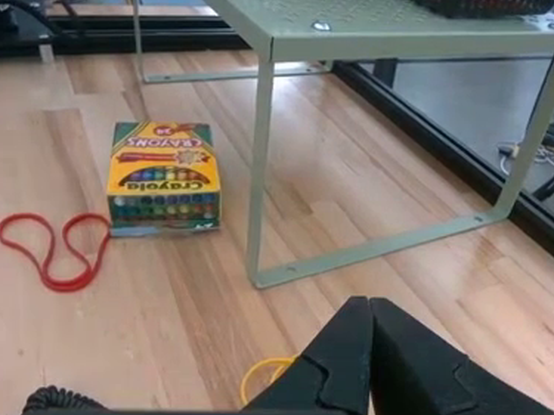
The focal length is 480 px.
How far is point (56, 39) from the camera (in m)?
0.509
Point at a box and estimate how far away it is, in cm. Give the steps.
Location: (164, 186)
Edges: (108, 179), (219, 179)
Size in pixels = 219 - 108 = 111 px
Actual size ≈ 7.2 cm
Distance = focal length × actual size / size in pixels = 480 × 7.2 / 111 = 31.1 cm
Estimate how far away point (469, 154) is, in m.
0.445
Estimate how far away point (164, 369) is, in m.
0.245
